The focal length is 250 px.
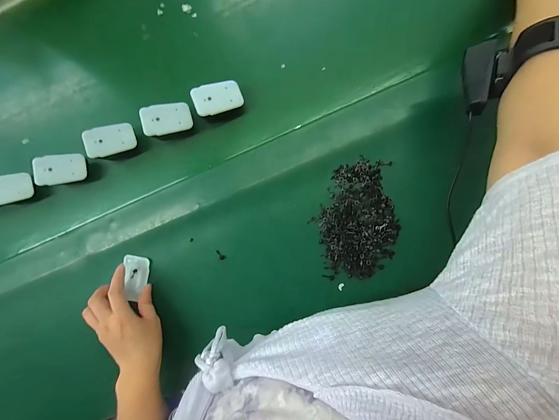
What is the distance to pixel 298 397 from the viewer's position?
19.6 cm

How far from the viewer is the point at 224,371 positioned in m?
0.23

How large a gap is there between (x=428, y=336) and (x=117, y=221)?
426mm

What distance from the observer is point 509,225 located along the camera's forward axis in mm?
193

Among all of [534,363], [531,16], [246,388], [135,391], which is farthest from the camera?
[135,391]

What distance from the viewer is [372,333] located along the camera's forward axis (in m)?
0.21

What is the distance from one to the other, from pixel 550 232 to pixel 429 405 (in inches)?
5.53

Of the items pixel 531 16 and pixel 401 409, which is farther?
pixel 531 16

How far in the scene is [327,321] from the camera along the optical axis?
25.0cm

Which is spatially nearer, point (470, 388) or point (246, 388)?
point (470, 388)

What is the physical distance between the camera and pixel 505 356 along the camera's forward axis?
146 mm

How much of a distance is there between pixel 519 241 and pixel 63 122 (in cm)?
63.8

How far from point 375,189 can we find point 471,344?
22.9 cm

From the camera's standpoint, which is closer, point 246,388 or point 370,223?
point 246,388

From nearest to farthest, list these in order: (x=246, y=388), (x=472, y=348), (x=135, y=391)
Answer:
(x=472, y=348) → (x=246, y=388) → (x=135, y=391)

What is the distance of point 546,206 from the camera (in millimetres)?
178

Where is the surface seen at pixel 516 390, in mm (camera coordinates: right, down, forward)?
(127, 97, 133)

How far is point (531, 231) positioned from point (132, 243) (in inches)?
18.51

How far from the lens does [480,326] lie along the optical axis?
0.547ft

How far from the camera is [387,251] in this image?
35.7cm

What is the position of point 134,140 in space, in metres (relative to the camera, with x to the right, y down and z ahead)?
(-0.222, -0.106, 0.379)

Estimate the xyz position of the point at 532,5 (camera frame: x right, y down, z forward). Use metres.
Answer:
(0.253, -0.204, 0.247)

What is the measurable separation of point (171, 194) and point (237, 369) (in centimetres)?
27.2
